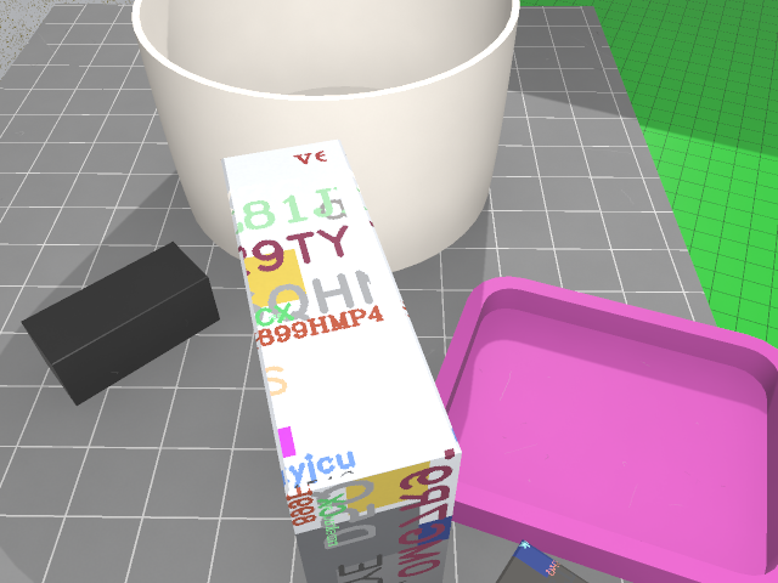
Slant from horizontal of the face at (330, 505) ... 90°
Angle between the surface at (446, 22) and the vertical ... 1°
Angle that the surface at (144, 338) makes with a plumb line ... 0°
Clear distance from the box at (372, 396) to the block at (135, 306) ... 2.3 inches
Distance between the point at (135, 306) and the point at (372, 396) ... 7.0 inches
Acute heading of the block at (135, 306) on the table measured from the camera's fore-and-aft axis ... 48°
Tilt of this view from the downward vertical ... 42°
